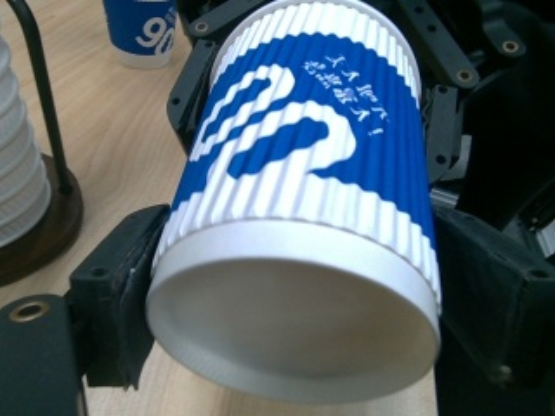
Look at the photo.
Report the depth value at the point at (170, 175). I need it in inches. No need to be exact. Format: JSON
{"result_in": 11}
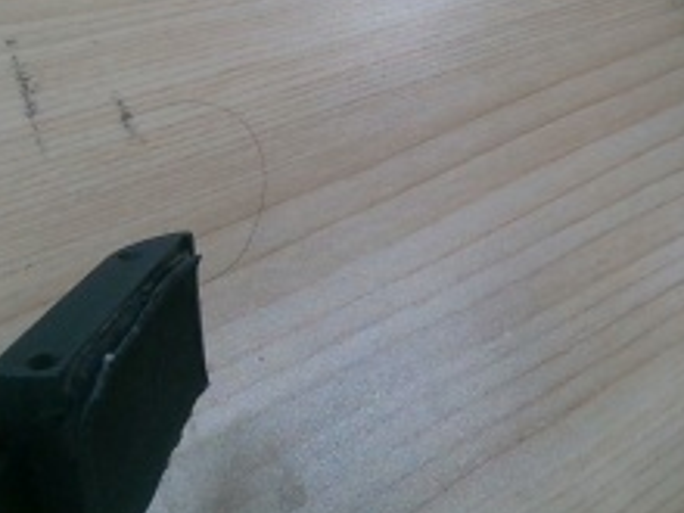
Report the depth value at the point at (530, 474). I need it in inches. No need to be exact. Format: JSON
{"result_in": 5}
